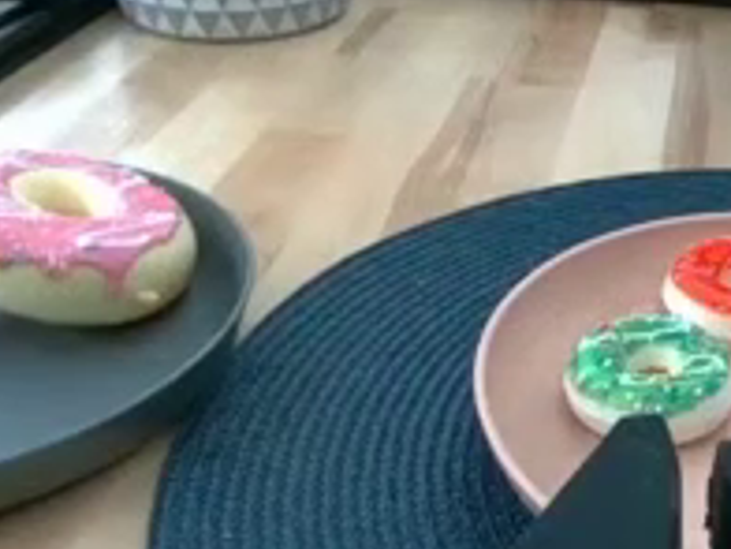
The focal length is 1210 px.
Operator: Checking: how far is point (594,319) from my camera right now? In cm, please. A rough figure will do. Leave out the unit.
Robot: 38
Operator: In this image, which is closer: point (244,214) or point (572,356)?
Robot: point (572,356)
Operator: Need depth of point (184,461) from the camera. In cm, please. A rough figure will do. Leave out the unit.
Robot: 37
Operator: which is deeper point (121,379) or point (438,535)
Robot: point (121,379)
Operator: Camera distance of point (617,300)? In cm, please. A rough figure will do. Leave out the unit.
Robot: 39
Operator: Tell me the distance between point (572,356) and point (438,535). In cm, please. A rough figure will do. Leave out the unit.
Robot: 7
Operator: If I drew a straight line from point (244,214) to point (617,300), how long would it be? In cm, please. A rough figure will do. Leave out the unit.
Robot: 19
